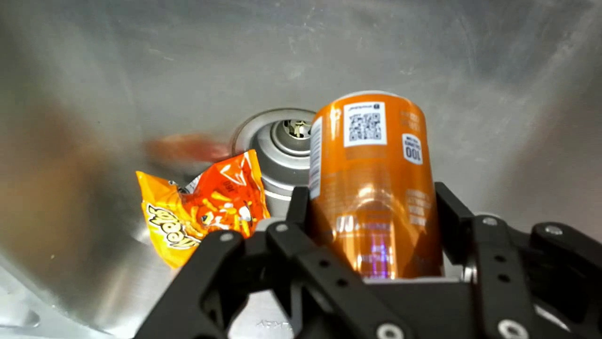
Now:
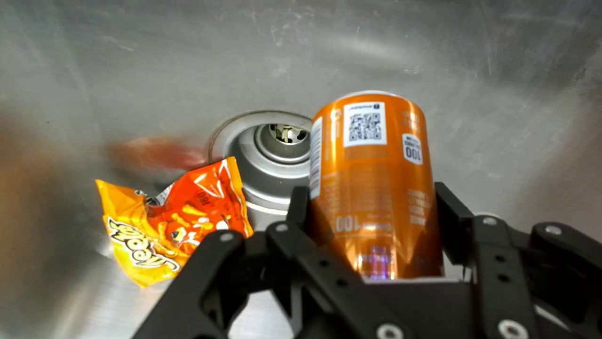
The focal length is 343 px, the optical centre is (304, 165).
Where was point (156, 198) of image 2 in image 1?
[186, 187]
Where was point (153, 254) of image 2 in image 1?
[185, 236]
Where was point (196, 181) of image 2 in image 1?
[222, 172]
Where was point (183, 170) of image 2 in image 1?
[210, 162]
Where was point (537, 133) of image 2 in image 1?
[514, 122]
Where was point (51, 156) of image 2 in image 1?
[99, 152]
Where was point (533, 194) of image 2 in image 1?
[513, 174]
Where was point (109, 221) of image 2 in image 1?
[148, 207]
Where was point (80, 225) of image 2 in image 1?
[119, 213]
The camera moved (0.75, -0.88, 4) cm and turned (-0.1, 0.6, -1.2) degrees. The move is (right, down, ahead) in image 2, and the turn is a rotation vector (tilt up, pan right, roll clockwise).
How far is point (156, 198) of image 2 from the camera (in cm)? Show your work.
Match in image 1: (186, 187)
Lens distortion: small
With the camera's turn undone = (186, 187) rotated by (0.1, -0.6, 1.2) degrees = (182, 184)
Shift in x = 182 - 156 = 26 px
Pixels from centre = 182 - 304 = -122 px
Depth = (focal length * move right - pixels from centre * move ahead) / shift = (343 * 0.75 - (-122) * 4) / 26 = (257.25 - (-488)) / 26 = 745.25 / 26 = 28.7 cm
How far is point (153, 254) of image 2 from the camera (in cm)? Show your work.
Match in image 1: (185, 236)
Lens distortion: small
With the camera's turn undone = (185, 236) rotated by (0.1, -0.6, 1.2) degrees = (180, 233)
Shift in x = 180 - 153 = 27 px
Pixels from centre = 180 - 304 = -124 px
Depth = (focal length * move right - pixels from centre * move ahead) / shift = (343 * 0.75 - (-124) * 4) / 27 = (257.25 - (-496)) / 27 = 753.25 / 27 = 27.9 cm
